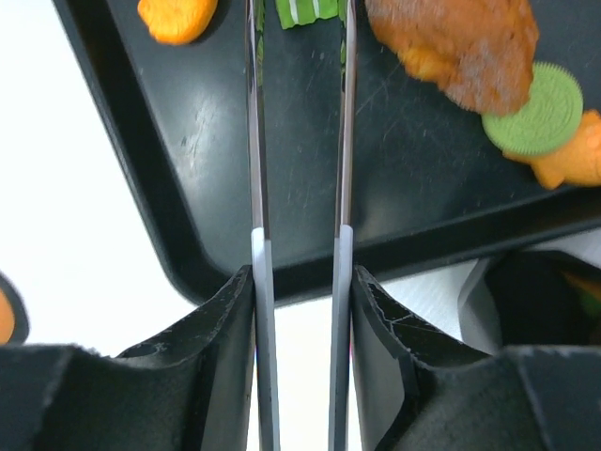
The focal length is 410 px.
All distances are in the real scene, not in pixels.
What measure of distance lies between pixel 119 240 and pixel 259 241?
5.61 inches

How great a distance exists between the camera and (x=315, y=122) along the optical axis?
0.213 meters

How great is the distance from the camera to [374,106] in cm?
21.0

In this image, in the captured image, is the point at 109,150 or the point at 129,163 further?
the point at 109,150

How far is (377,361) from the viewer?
3.48 inches

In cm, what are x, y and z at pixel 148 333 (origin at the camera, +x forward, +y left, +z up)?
(25.5, 9.5, -6.7)

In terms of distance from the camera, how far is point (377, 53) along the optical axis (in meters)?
0.203

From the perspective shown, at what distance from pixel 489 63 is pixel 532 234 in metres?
0.087

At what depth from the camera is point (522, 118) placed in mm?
192

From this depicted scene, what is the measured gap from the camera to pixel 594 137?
19.3 centimetres

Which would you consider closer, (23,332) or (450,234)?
(450,234)

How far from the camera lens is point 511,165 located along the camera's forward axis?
8.44 inches

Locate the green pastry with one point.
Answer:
[306,11]

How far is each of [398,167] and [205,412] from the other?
17.5 cm

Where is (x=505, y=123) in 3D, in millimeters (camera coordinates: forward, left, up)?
(195, -100, 50)

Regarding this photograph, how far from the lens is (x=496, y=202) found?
0.721 ft

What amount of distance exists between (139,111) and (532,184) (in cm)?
21.3

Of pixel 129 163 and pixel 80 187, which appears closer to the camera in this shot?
pixel 129 163
